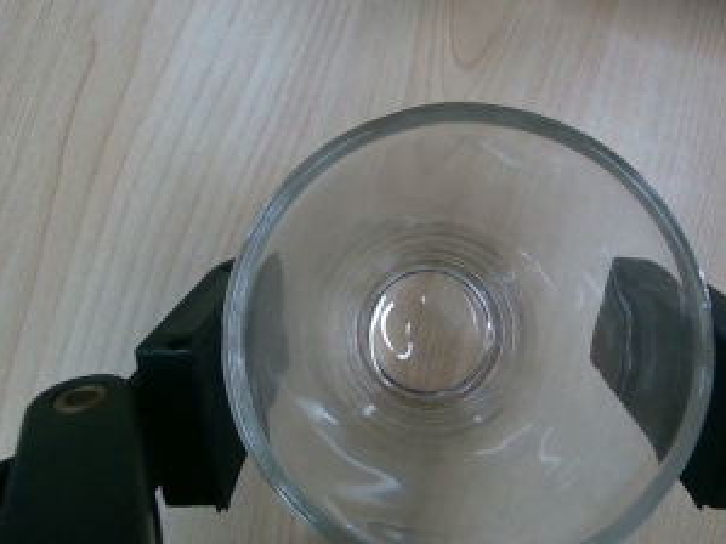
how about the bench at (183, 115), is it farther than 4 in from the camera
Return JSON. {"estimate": true}
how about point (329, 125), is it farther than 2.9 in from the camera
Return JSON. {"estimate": true}
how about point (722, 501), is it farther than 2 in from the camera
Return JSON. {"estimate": true}
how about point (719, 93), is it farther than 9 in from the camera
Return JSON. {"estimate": false}
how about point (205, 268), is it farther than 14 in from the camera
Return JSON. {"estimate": false}
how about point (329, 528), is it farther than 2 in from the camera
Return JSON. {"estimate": true}
